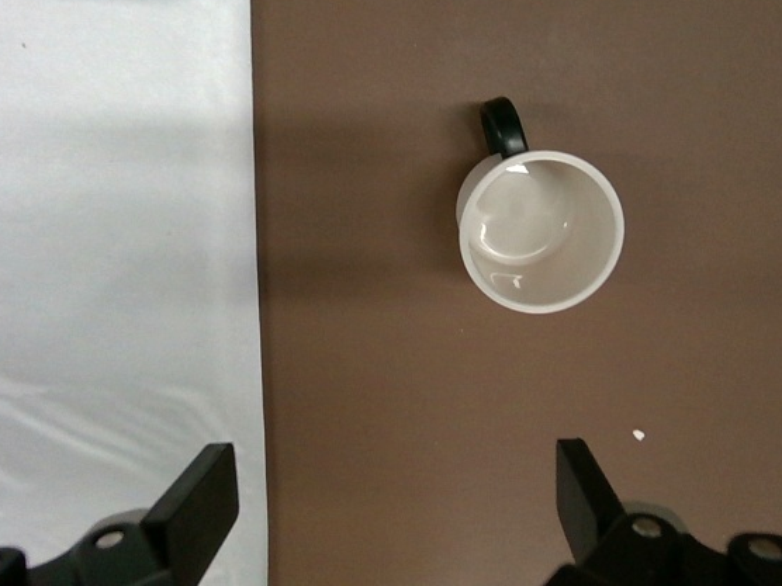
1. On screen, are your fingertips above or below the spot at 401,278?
Below.
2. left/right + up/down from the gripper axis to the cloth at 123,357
Left by 227 mm; down by 52 mm.
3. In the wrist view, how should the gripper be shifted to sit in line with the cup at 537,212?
Right by 87 mm; up by 60 mm.
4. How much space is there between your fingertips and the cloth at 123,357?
Approx. 344 mm.
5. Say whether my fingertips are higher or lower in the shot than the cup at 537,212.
Lower.
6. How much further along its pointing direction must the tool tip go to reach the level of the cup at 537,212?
Approx. 234 mm.
